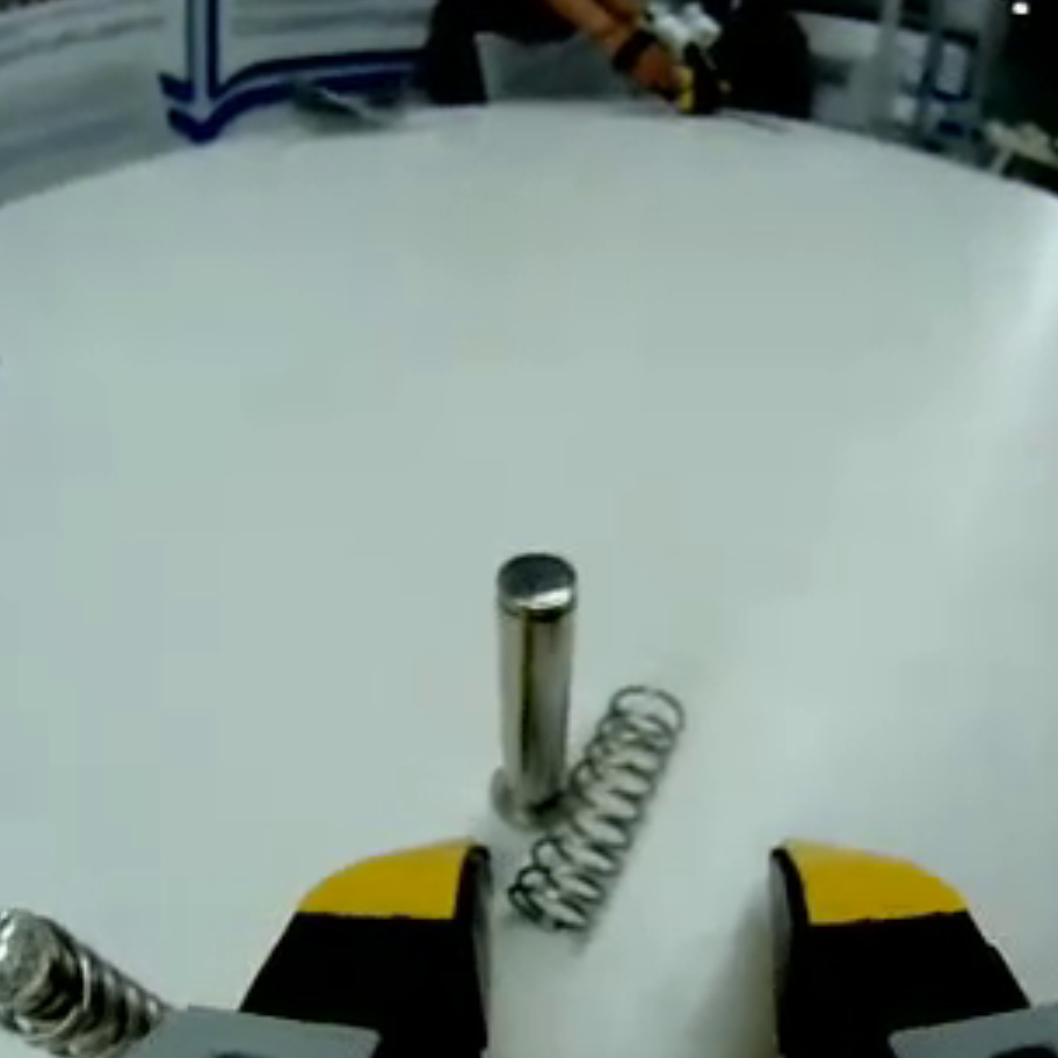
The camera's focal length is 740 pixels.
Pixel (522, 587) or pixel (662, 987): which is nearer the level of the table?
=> pixel (662, 987)
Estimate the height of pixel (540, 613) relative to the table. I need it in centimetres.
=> 5.6
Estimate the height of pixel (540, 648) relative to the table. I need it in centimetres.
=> 5.0
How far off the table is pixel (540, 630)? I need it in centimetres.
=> 5.3
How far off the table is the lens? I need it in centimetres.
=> 12.7
